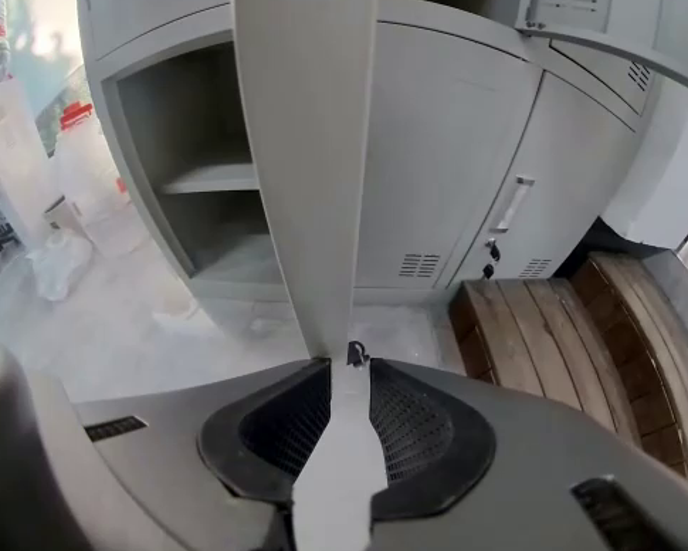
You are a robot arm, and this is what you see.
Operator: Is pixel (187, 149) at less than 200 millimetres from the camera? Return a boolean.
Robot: false
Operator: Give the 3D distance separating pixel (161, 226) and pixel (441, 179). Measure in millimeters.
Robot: 501 millimetres
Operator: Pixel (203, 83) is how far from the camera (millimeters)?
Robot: 329 millimetres
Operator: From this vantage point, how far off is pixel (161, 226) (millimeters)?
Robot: 345 millimetres
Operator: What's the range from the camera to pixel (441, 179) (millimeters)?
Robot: 247 millimetres
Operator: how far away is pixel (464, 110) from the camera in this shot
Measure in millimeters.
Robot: 177 millimetres
